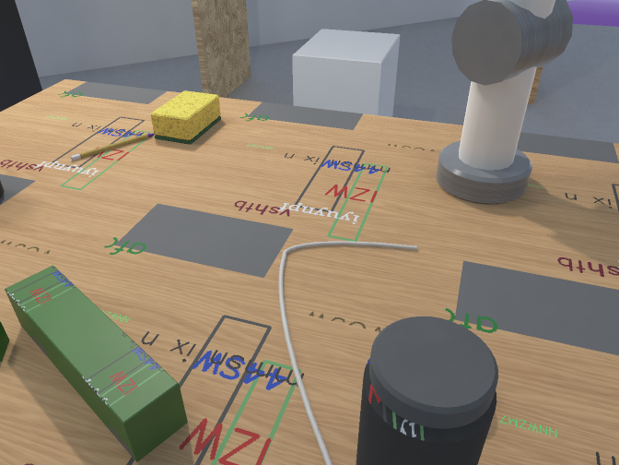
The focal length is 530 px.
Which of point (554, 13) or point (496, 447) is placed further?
point (554, 13)

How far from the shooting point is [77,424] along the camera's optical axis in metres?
0.382

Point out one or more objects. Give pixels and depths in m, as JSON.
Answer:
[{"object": "pen", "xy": [110, 147], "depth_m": 0.741}, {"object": "box", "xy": [99, 362], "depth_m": 0.372}]

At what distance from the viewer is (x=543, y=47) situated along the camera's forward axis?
53.2 cm

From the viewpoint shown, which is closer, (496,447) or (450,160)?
(496,447)

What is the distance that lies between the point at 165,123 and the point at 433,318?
22.73 inches

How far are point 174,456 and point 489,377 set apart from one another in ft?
0.748

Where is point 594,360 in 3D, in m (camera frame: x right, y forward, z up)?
(0.230, 0.433, -0.103)

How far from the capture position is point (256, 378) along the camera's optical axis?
41.7 centimetres

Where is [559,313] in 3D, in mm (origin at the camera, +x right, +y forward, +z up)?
(223, 477, -72)

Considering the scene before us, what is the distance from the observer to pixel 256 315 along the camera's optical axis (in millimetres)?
474

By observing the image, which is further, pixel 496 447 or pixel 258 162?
pixel 258 162

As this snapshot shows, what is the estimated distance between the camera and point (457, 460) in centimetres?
25.6

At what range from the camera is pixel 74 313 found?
412 mm

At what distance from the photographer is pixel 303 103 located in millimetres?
2123

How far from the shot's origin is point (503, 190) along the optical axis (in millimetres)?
608

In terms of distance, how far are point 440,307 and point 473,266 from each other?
7.4cm

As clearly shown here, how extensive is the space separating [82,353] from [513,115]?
19.16 inches
